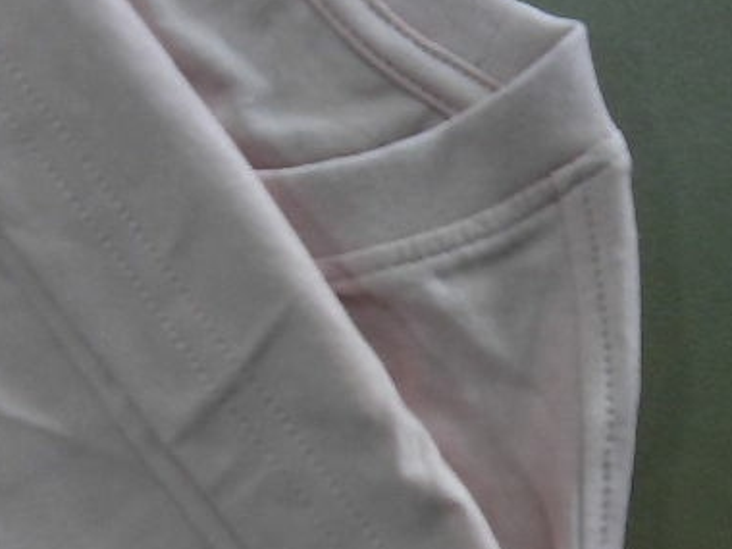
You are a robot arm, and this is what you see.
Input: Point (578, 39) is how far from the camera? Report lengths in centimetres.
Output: 15.2 centimeters
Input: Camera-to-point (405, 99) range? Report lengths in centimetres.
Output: 15.9 centimeters
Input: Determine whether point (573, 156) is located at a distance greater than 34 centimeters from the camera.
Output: No
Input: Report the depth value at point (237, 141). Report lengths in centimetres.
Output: 16.3 centimeters
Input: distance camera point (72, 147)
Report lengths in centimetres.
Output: 16.2 centimeters
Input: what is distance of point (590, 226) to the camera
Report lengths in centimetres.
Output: 15.0 centimeters
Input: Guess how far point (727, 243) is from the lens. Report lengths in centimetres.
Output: 14.9 centimeters
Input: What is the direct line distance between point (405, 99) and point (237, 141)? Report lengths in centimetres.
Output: 3.1 centimeters
